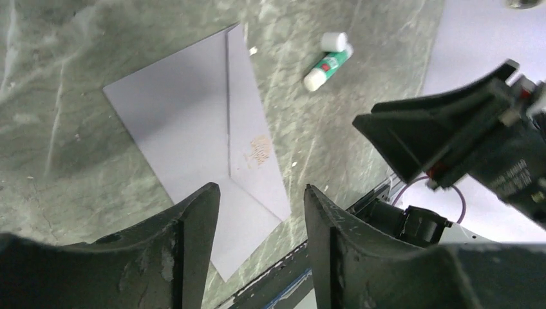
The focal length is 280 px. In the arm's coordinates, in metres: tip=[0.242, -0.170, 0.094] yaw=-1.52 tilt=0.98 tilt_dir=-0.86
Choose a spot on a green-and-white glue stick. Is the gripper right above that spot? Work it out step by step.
Green-and-white glue stick: at (328, 64)
Spot straight below the gripper: (175, 153)
Gap right in the picture ≈ 0.175 m
Gap up in the picture ≈ 0.058 m
Picture right, in the arm's axes = (cos(yaw), sin(yaw)) = (cos(-1.52), sin(-1.52)) = (0.051, -0.999)
Picture up, in the arm's axes = (-sin(yaw), cos(yaw)) = (0.999, 0.051)
Move = gap right × picture right + gap up × picture up = 0.175 × (0.051, -0.999) + 0.058 × (0.999, 0.051) = (0.067, -0.172) m
Target = tip + move = (0.242, -0.170) + (0.067, -0.172) = (0.309, -0.342) m
Length of the move = √(0.067² + (-0.172)²) = 0.185 m
Lined up (within 0.02 m)? 0.185 ≥ 0.02, so no
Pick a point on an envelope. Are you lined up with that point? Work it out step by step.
Envelope: at (187, 103)
Spot straight below the gripper: (175, 153)
Gap right in the picture ≈ 0.013 m
Gap up in the picture ≈ 0.035 m
Picture right, in the arm's axes = (cos(yaw), sin(yaw)) = (cos(-1.52), sin(-1.52)) = (0.051, -0.999)
Picture up, in the arm's axes = (-sin(yaw), cos(yaw)) = (0.999, 0.051)
Move = gap right × picture right + gap up × picture up = 0.013 × (0.051, -0.999) + 0.035 × (0.999, 0.051) = (0.036, -0.011) m
Target = tip + move = (0.242, -0.170) + (0.036, -0.011) = (0.278, -0.181) m
Length of the move = √(0.036² + (-0.011)²) = 0.038 m
Lined up (within 0.02 m)? 0.038 ≥ 0.02, so no
